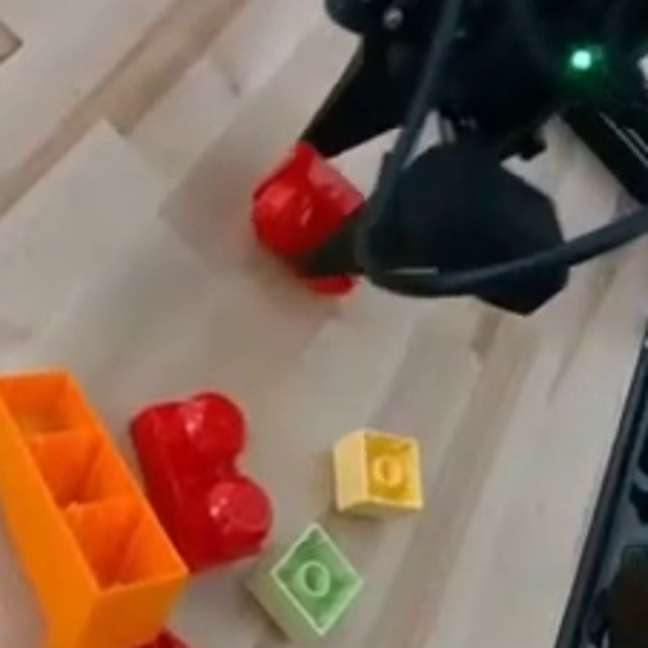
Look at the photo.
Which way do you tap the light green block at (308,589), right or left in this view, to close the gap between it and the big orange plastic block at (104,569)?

left

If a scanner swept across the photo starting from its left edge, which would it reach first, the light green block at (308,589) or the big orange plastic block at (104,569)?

the big orange plastic block

